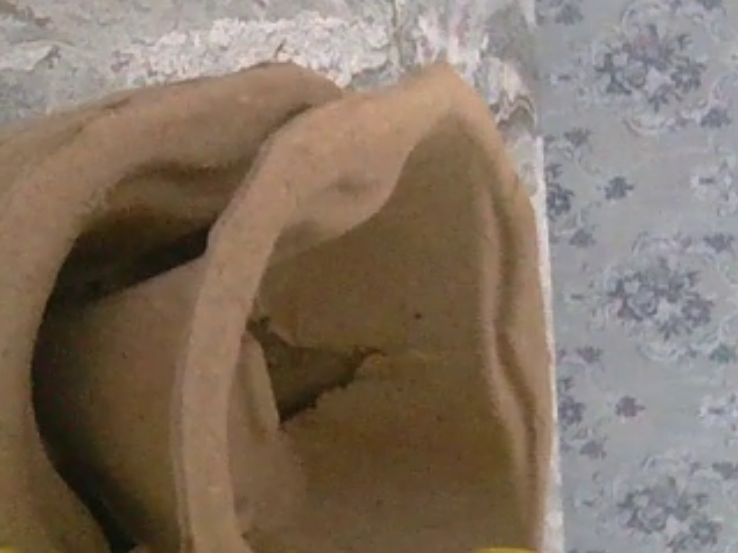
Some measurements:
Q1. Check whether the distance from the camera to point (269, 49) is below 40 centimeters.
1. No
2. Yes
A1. 2. Yes

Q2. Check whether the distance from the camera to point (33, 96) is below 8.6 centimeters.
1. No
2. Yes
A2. 1. No

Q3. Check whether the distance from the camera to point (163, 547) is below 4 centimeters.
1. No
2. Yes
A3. 1. No

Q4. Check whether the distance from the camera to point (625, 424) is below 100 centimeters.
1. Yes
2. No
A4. 1. Yes

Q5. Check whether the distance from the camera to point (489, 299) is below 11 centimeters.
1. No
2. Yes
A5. 1. No

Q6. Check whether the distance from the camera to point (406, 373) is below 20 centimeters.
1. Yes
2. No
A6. 1. Yes

